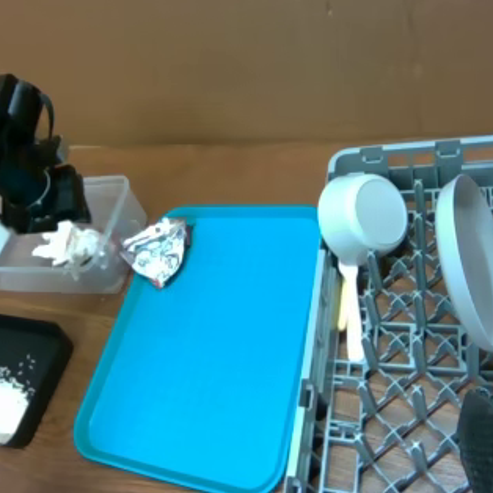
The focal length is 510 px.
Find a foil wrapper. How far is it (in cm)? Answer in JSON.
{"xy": [153, 250], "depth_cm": 80.8}
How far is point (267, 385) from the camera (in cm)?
64.2
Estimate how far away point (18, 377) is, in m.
0.796
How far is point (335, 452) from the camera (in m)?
0.557
